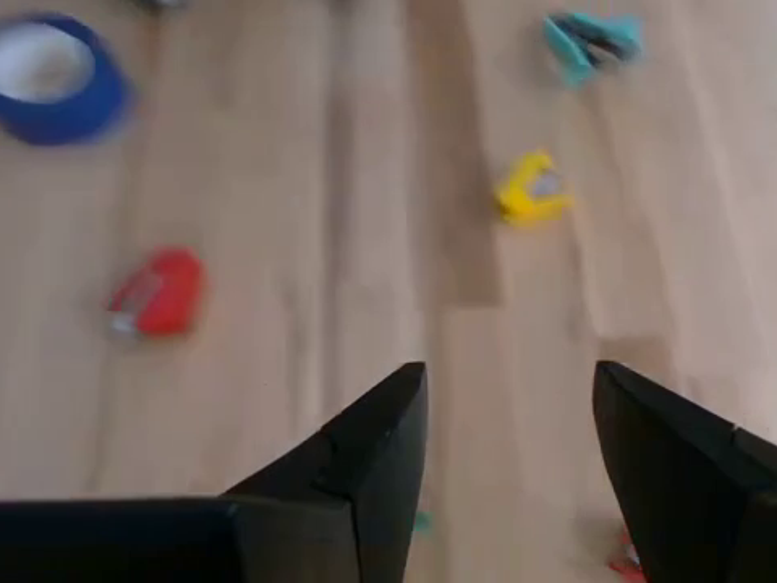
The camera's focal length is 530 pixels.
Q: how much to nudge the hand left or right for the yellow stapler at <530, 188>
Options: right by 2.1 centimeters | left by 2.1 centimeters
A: right by 2.1 centimeters
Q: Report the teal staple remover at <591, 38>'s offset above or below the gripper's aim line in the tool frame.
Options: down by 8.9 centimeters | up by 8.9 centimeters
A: up by 8.9 centimeters
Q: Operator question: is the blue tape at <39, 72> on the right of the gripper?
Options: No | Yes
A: No
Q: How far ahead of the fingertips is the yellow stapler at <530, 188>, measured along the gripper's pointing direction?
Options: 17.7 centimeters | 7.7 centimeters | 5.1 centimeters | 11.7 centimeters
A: 17.7 centimeters
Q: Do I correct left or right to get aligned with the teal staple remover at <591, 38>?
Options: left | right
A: right
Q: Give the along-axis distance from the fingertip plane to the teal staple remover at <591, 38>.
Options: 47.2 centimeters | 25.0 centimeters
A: 25.0 centimeters
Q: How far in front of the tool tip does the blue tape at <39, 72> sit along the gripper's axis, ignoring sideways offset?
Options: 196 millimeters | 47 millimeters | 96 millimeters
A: 196 millimeters
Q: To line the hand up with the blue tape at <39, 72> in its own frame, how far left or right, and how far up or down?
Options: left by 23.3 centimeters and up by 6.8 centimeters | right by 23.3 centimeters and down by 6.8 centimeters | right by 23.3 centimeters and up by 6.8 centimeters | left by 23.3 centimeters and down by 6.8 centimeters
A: left by 23.3 centimeters and up by 6.8 centimeters
